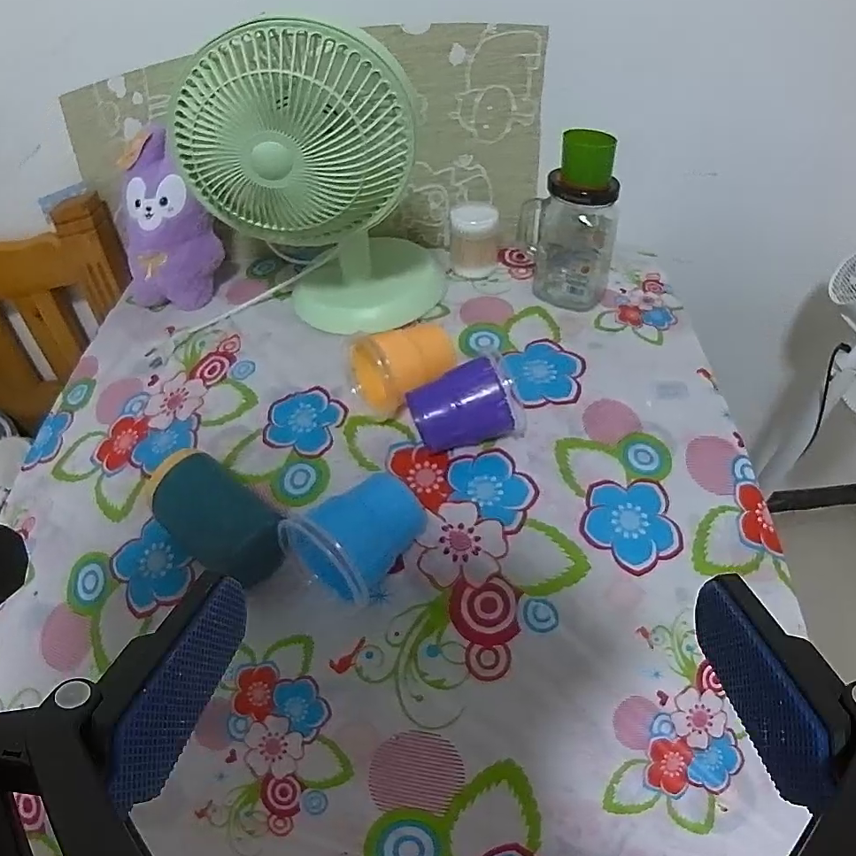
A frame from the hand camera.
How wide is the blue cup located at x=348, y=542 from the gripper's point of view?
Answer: 6.0 centimetres.
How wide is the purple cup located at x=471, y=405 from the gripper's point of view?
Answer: 8.0 centimetres.
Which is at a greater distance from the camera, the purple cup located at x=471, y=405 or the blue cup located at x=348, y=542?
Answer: The purple cup.
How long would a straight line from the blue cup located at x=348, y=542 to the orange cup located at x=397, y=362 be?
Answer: 16.8 centimetres.
